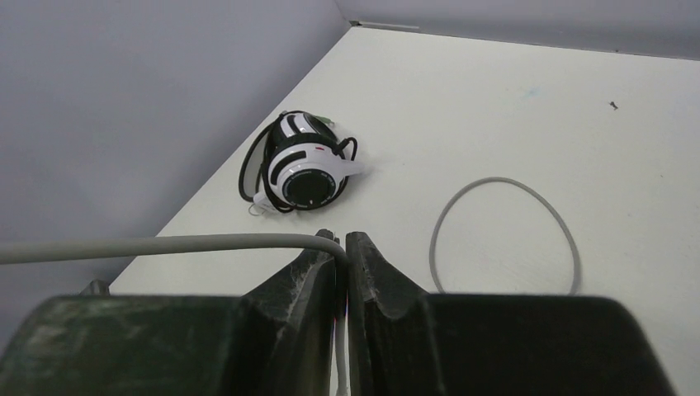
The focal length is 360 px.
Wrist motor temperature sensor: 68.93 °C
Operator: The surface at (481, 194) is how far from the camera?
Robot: Maybe 37.6 cm.
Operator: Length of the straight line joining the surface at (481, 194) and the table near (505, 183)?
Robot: Roughly 2.6 cm.
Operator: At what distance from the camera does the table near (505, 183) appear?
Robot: About 37.0 cm.
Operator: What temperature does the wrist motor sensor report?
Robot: The wrist motor sensor reports 68.93 °C.
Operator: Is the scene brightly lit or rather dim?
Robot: The scene is rather dim, with soft, greyish light.
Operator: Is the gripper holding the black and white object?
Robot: No, the black and white object is lying away from the gripper's fingers.
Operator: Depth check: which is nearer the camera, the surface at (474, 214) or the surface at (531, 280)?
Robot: It looks like the surface at (531, 280) is nearer.
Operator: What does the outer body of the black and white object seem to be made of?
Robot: It seems to be made of hard plastic.
